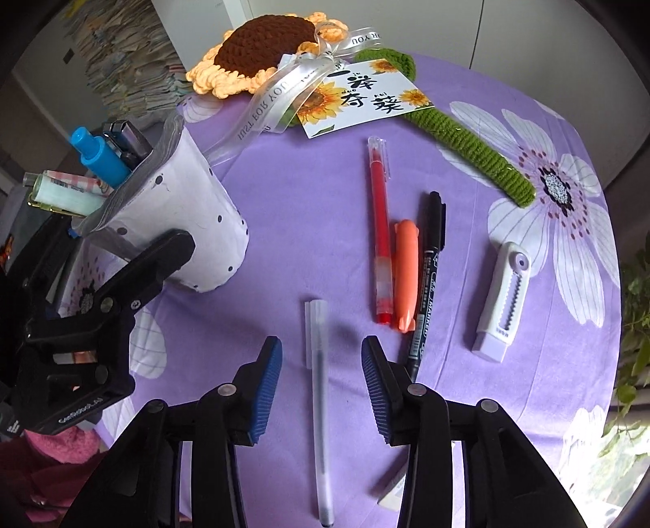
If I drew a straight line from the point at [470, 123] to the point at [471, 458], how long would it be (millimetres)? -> 267mm
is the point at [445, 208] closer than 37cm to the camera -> yes
